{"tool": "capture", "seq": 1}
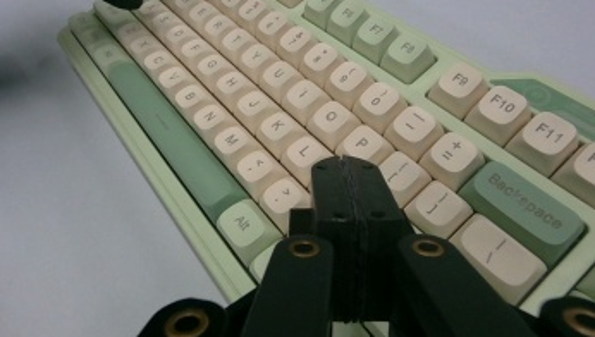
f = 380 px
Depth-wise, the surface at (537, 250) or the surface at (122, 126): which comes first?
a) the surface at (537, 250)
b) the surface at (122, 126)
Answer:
a
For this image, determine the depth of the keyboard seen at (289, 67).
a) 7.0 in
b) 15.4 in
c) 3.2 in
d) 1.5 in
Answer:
a
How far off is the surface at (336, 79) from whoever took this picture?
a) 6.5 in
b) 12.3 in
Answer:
a
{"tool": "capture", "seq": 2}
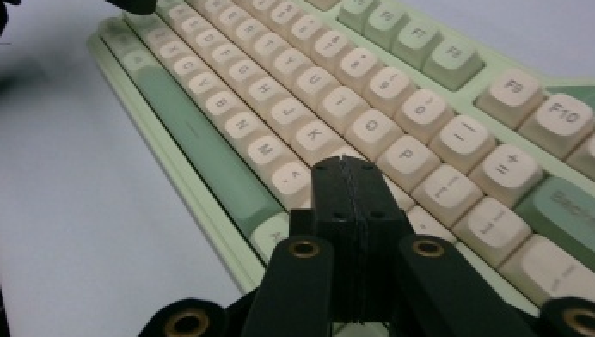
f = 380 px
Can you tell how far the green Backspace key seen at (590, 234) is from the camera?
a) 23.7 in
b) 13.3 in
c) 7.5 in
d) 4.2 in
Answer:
d
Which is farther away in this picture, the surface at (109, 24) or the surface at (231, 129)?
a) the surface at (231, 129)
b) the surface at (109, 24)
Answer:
b
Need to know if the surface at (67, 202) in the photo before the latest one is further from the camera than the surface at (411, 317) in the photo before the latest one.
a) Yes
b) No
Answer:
a
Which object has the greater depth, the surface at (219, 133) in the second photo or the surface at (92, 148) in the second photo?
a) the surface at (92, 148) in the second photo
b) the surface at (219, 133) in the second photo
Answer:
a
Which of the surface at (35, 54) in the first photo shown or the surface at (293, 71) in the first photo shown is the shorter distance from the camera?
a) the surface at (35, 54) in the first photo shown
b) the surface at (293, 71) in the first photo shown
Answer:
b
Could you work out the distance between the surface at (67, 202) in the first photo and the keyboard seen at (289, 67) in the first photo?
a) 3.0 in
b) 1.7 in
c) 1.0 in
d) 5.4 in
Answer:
d
